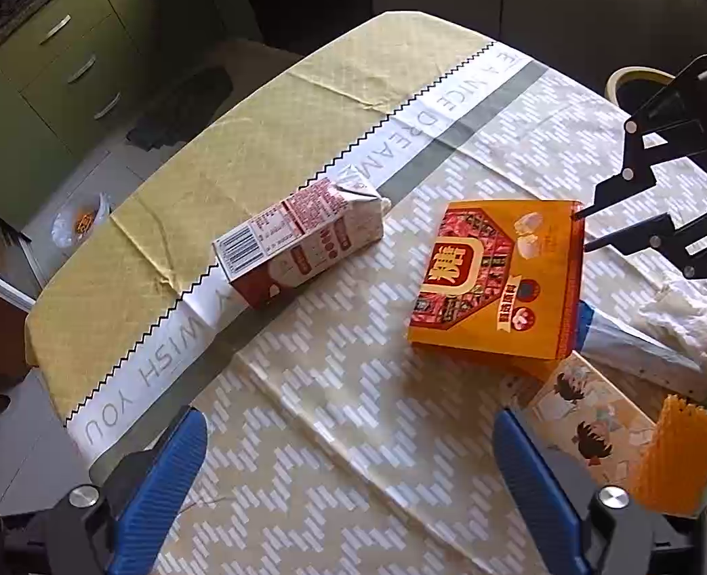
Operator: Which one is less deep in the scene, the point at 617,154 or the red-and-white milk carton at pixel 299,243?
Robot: The red-and-white milk carton at pixel 299,243.
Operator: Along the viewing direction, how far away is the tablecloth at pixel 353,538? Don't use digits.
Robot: Twenty-five centimetres.
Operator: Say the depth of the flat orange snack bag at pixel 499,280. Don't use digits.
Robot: Twenty-seven centimetres.
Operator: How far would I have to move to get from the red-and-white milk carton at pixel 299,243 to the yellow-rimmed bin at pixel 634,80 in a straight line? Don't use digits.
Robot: Fifty-eight centimetres.
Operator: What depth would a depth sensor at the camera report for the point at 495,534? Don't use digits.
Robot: Twenty-three centimetres.
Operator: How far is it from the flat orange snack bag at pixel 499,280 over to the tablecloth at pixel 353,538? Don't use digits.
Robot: Twenty centimetres.
